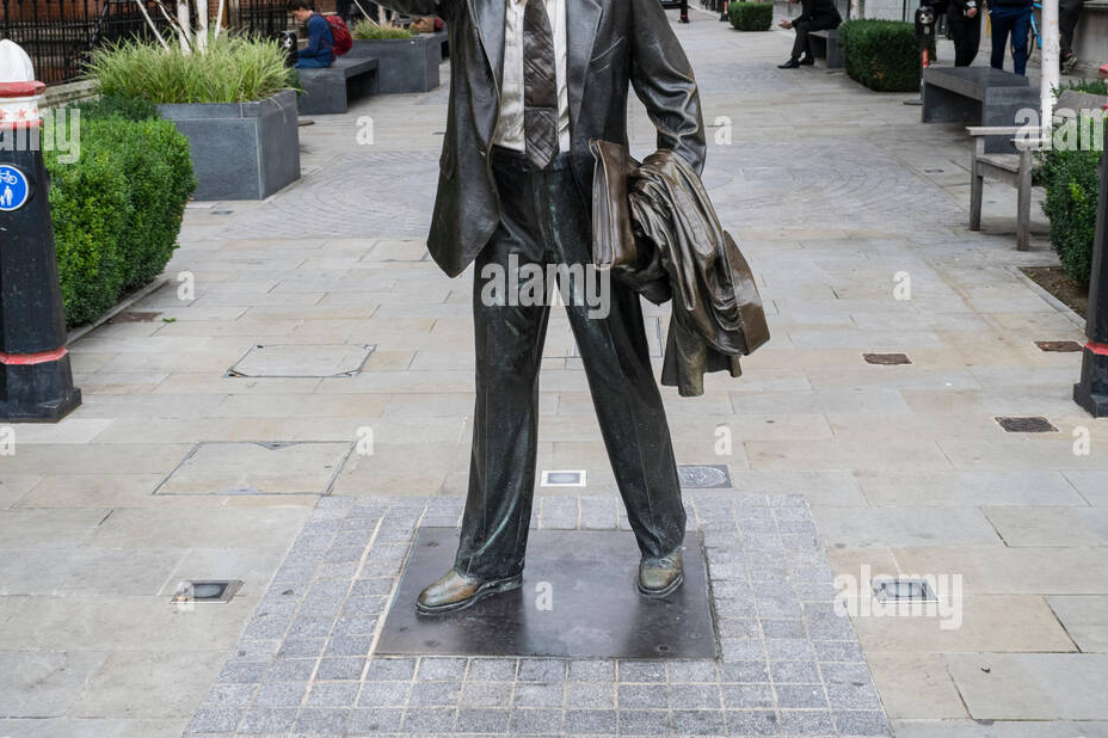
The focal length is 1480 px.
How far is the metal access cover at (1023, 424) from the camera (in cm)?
678.1
